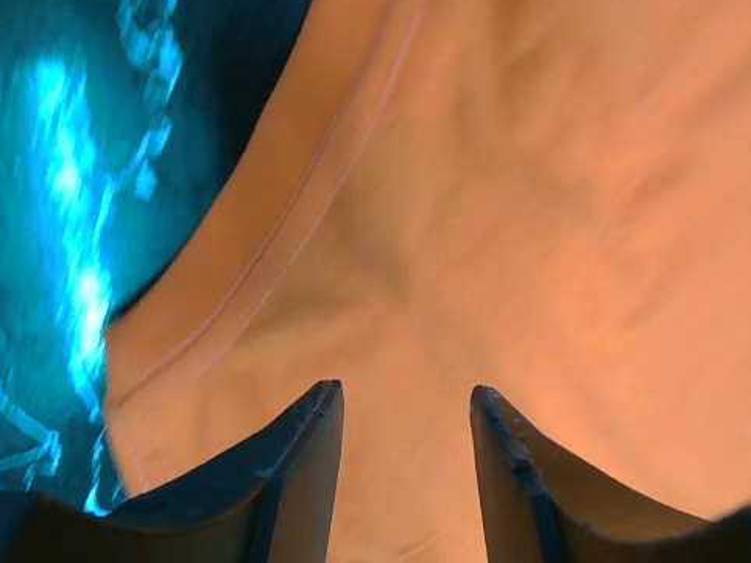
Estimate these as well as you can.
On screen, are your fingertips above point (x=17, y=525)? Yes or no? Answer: Yes
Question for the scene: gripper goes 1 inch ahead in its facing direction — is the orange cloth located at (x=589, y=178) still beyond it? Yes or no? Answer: Yes
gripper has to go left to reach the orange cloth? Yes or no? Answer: No
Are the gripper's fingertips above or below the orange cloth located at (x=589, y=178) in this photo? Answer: Below
